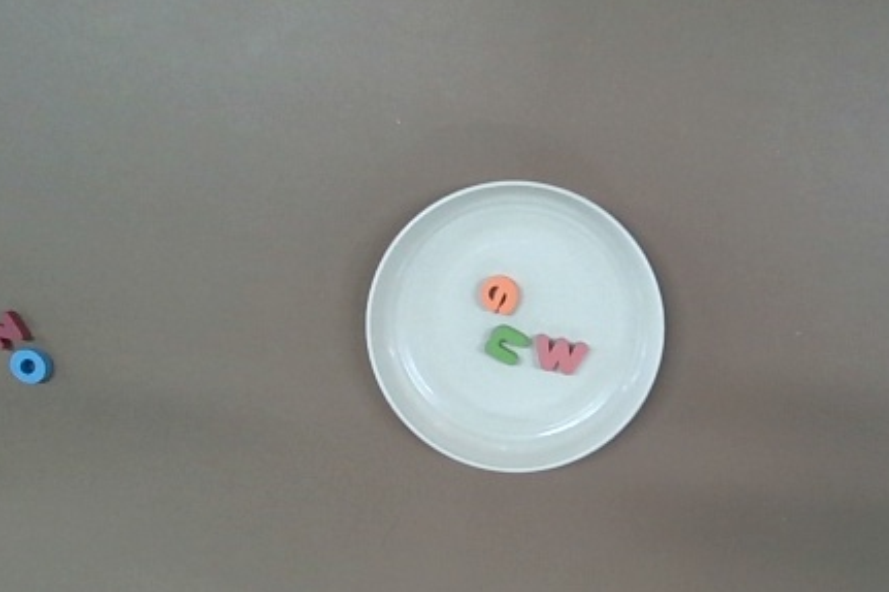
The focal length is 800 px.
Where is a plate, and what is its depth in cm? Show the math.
Pixel: (504, 405)
Endpoints: (368, 326), (663, 326)
Span in pixels = 663 − 368 = 295 px
Physical span ≈ 19.8 cm
Depth = focal length × physical span / span in pixels = 800 × 19.8 / 295 = 53.7 cm
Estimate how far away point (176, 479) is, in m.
0.59
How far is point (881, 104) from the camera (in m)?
0.52
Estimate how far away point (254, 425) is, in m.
0.58
